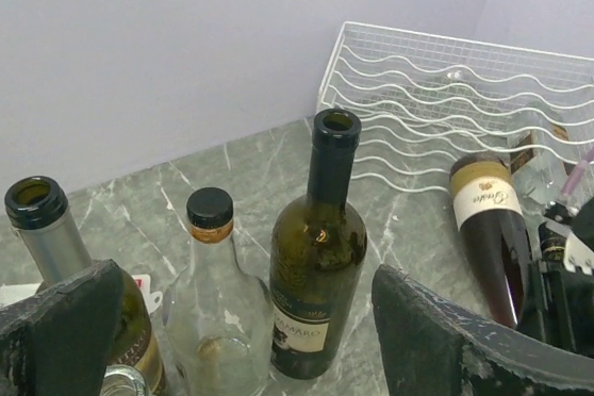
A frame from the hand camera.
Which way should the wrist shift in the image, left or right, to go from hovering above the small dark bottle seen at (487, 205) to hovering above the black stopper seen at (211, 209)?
Left.

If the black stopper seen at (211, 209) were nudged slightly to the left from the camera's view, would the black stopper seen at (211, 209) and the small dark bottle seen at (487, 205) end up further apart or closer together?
Further apart.

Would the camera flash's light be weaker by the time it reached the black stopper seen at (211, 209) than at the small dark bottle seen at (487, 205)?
No.

